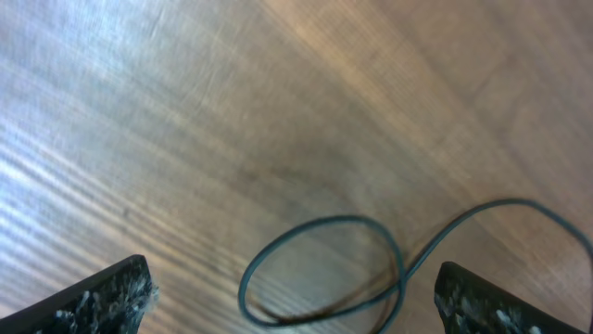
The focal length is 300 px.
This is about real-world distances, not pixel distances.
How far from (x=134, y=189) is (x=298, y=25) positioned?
0.125 m

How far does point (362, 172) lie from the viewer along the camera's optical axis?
0.633 ft

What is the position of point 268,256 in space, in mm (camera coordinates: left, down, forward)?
(18, 55, 187)

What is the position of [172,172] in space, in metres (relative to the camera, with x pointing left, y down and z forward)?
(0.067, 0.002, 0.162)

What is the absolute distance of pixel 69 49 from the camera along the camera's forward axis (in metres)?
0.139

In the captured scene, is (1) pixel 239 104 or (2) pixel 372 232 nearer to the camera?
(1) pixel 239 104

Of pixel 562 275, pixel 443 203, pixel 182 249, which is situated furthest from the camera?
pixel 562 275

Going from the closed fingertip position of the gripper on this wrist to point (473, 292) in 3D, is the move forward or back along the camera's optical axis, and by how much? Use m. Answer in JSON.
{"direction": "back", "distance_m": 0.019}

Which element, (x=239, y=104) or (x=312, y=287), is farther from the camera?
(x=312, y=287)

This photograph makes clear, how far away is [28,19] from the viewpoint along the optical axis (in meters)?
0.133

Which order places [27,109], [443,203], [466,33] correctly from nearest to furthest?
[27,109] < [466,33] < [443,203]

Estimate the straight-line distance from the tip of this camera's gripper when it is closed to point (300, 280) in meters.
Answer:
0.109

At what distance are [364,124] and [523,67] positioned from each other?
0.128 metres

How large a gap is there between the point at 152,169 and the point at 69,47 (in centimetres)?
6.7

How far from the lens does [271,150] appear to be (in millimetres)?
174

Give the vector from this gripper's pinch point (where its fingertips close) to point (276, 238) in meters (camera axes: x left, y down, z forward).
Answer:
(0.012, 0.010, 0.091)

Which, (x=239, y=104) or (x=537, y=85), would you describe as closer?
(x=239, y=104)

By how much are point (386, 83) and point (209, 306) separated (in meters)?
0.175

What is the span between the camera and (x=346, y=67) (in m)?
0.176

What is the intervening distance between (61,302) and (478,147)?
0.239 m

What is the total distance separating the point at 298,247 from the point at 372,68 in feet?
0.391

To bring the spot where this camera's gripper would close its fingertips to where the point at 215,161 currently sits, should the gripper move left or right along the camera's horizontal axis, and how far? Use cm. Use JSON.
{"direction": "left", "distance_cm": 4.4}

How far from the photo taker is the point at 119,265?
8.1 centimetres

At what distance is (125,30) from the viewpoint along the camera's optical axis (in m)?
0.143

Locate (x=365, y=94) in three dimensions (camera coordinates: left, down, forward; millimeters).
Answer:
(-42, -45, 183)

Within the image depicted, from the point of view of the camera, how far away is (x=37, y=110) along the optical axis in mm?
140

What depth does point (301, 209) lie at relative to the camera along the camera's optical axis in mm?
187
